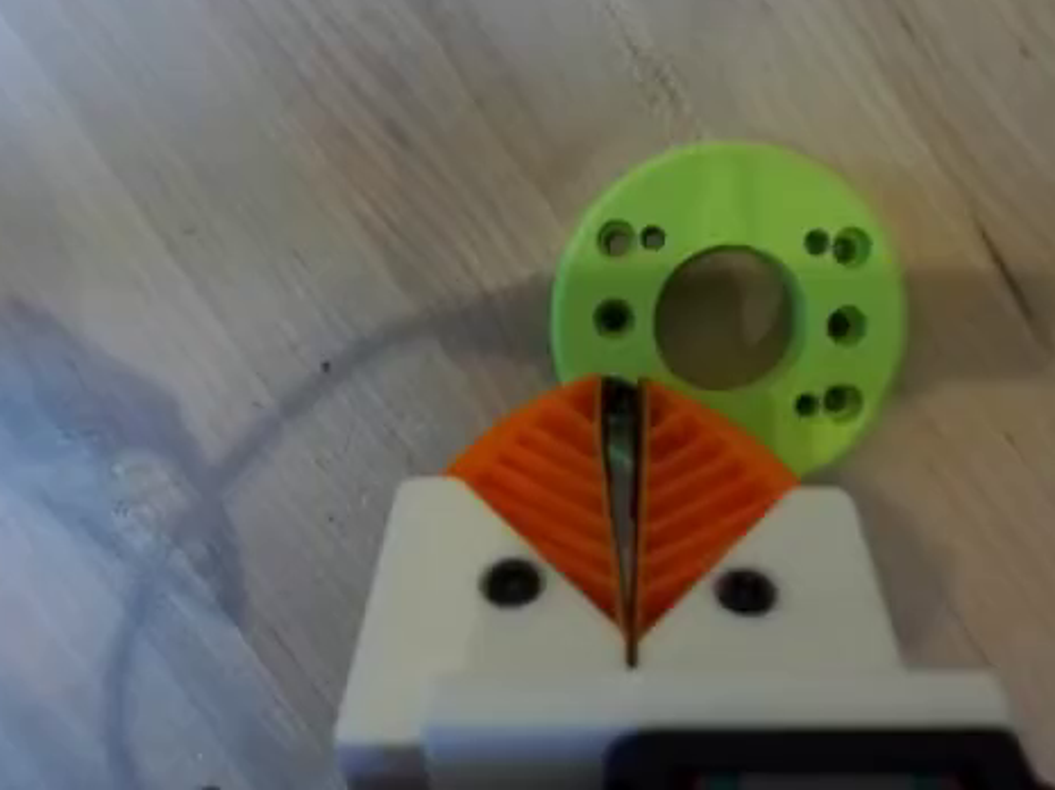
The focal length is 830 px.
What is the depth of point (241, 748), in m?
0.23
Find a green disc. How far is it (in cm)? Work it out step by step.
Location: (724, 196)
Edge pixels: (579, 227), (902, 354)
Apparent size = √((902 - 579)² + (354 - 227)²) = 347 px
True size ≈ 8.7 cm
Distance = focal length × true size / apparent size = 830 × 8.7 / 347 = 20.8 cm
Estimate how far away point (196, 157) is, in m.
0.22
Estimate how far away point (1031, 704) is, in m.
0.23
